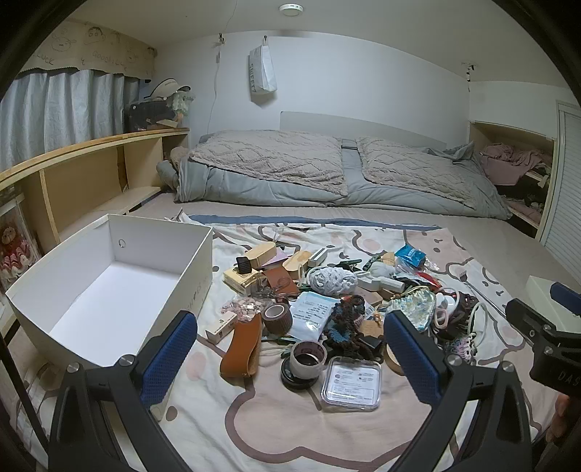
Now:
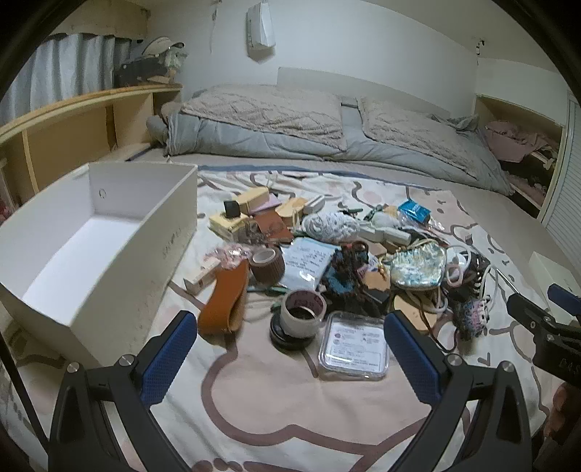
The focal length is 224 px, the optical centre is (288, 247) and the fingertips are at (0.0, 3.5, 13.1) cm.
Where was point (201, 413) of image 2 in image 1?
[226, 439]
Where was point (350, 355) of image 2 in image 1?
[347, 392]
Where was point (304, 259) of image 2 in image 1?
[309, 312]
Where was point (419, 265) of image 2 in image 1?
[411, 311]
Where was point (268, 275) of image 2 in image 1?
[279, 327]
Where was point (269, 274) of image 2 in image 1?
[279, 327]
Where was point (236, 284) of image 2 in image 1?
[252, 337]
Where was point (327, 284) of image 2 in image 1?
[328, 334]
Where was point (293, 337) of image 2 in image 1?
[300, 378]
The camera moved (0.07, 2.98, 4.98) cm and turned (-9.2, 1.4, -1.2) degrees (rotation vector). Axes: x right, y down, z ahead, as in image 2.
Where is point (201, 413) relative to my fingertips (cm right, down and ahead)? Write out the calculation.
Match in image 1: (226, 439)
Lens distortion: too large to triangulate
Estimated depth ≈ 14.4 cm
Right of the camera ≈ -7.6 cm
Down from the camera ≈ 14.4 cm
From the fingertips = (right, down, depth) - fingertips = (-7.6, 14.4, 14.4) - (0.0, 3.5, 13.1) = (-7.6, 10.9, 1.3) cm
Would the fingertips close on that exact spot? no
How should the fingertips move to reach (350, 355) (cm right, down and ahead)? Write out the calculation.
Match in image 1: (347, 392)
Lens distortion: too large to triangulate
Estimated depth ≈ 20.1 cm
Right of the camera ≈ 6.2 cm
Down from the camera ≈ 10.9 cm
From the fingertips = (right, down, depth) - fingertips = (6.2, 10.9, 20.1) - (0.0, 3.5, 13.1) = (6.2, 7.4, 7.0) cm
Would the fingertips close on that exact spot? no
